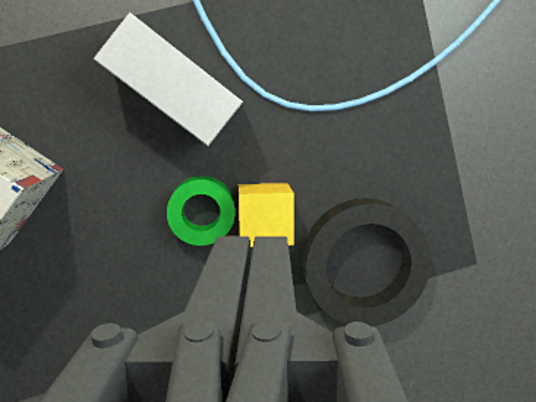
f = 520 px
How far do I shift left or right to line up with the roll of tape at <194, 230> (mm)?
It's 73 mm to the left.

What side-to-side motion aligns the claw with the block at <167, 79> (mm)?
My estimate is 80 mm to the left.

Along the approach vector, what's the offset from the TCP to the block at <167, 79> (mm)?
The block at <167, 79>: 261 mm.

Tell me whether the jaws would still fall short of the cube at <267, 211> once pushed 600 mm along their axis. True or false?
False.

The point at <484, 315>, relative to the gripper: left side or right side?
Confirmed: right.

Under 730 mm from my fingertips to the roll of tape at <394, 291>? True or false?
True.

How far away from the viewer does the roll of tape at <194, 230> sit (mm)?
Approximately 437 mm.

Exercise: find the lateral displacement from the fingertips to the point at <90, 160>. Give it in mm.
That's 159 mm to the left.

